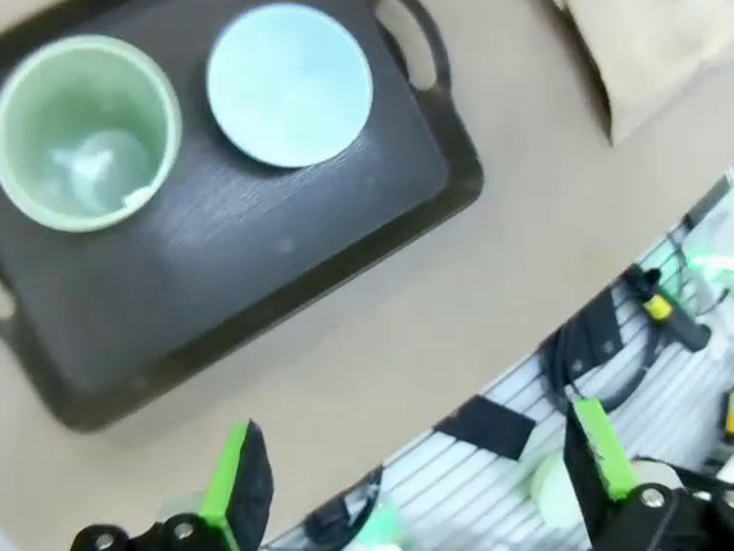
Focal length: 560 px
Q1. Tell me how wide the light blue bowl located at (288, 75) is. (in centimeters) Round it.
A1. 12 cm

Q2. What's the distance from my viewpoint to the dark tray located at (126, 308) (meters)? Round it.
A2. 0.37 m

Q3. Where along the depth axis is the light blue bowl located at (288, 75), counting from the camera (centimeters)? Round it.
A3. 37 cm

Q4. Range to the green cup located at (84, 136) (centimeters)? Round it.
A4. 35 cm

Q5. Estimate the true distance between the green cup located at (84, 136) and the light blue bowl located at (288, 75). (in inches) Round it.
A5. 6 in

